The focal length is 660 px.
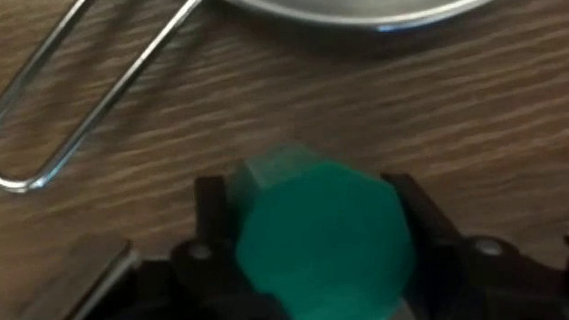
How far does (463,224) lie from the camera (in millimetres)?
192

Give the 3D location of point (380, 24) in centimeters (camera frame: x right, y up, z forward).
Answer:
(2.2, 3.1, 15.7)

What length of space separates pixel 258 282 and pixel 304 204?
0.061 ft

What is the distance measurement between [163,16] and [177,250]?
7.7 cm

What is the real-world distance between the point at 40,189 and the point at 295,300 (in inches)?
3.32

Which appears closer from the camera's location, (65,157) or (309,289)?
(309,289)

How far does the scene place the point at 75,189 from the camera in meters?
0.181

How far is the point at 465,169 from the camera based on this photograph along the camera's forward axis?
0.620ft

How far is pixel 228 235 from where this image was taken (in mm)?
136

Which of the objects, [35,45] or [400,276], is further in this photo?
[35,45]

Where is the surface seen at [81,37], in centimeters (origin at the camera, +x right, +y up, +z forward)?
(-5.5, 3.3, 17.6)

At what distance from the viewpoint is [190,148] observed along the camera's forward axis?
0.598ft

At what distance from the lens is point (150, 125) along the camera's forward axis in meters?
0.181

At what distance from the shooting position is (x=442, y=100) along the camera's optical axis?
186 millimetres

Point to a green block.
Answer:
[326, 250]

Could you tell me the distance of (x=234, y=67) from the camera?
18.1 cm

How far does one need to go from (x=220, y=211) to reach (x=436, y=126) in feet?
0.235

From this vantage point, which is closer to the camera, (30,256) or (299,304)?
(299,304)
